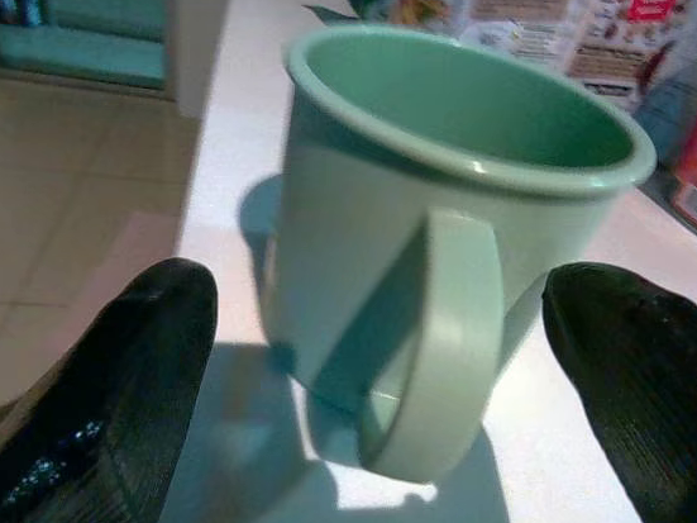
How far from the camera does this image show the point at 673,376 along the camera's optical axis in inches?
2.69

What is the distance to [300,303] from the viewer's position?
12.4 centimetres

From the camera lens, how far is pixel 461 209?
9.0 centimetres

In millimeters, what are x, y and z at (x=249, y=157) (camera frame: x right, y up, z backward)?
(-44, 46, -225)

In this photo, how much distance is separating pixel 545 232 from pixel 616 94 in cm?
20.6

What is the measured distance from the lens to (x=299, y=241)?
4.64 inches

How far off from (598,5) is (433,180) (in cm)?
19.6

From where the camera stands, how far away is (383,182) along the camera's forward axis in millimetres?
93

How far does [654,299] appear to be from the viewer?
3.10 inches

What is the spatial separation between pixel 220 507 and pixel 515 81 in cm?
13.3

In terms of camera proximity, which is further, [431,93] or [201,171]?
[201,171]

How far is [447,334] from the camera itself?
0.076 meters

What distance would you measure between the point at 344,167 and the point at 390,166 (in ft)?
0.037

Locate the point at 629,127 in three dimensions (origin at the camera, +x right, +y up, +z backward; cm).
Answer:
(6.3, 3.0, -11.4)

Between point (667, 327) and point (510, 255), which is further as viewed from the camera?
point (510, 255)

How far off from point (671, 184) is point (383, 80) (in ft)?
0.744

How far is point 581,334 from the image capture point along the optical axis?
8.8cm

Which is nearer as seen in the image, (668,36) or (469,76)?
(469,76)

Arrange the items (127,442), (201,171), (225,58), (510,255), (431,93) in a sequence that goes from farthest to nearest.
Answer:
(225,58) → (201,171) → (431,93) → (510,255) → (127,442)

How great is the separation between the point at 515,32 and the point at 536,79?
3.98 inches

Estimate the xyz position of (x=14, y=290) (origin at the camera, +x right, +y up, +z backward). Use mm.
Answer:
(-653, -56, -992)

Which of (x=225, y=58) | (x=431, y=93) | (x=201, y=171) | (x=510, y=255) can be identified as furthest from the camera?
(x=225, y=58)

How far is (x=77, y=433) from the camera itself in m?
0.058
